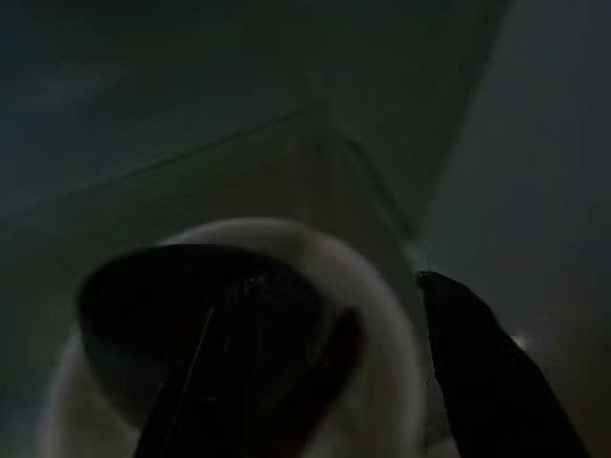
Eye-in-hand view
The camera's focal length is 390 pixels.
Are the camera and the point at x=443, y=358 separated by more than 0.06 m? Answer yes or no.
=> Yes.
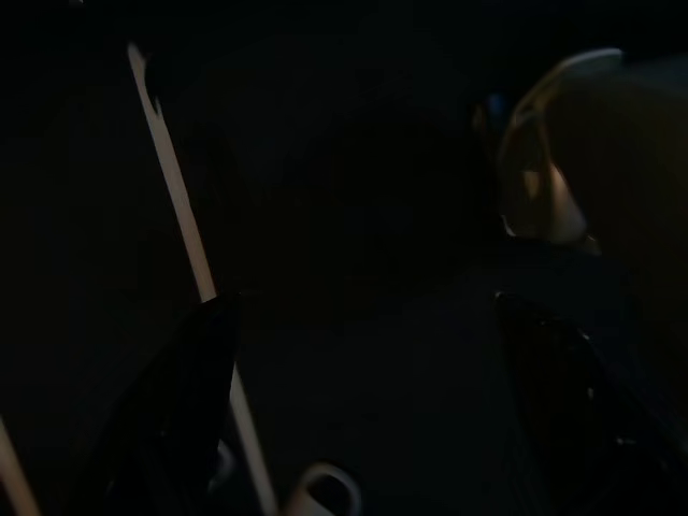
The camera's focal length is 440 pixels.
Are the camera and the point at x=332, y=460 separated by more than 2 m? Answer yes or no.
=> No.
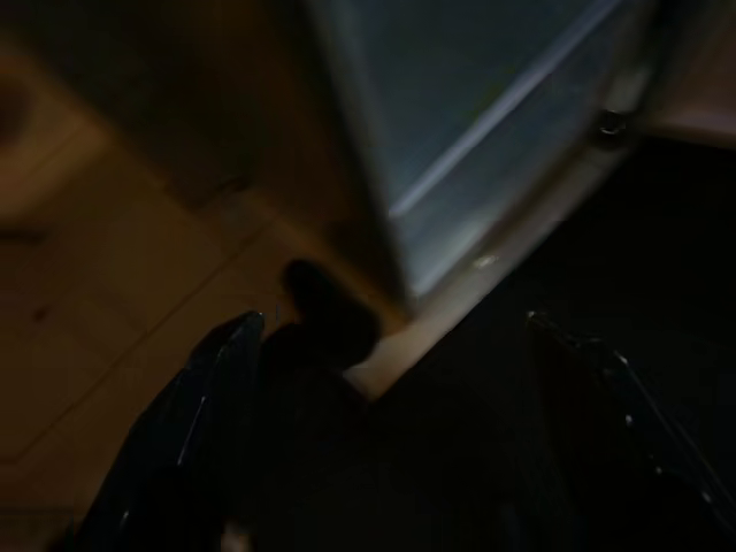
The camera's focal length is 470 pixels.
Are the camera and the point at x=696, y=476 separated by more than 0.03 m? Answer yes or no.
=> Yes.
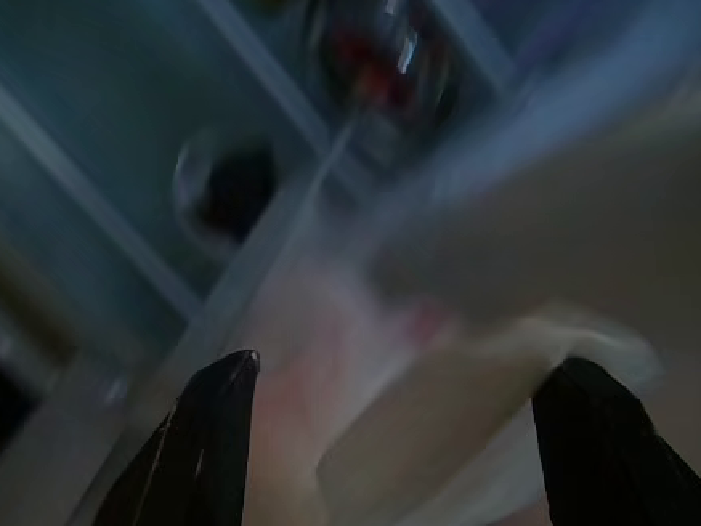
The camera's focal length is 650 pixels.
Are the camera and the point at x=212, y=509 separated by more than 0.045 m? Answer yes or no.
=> Yes.
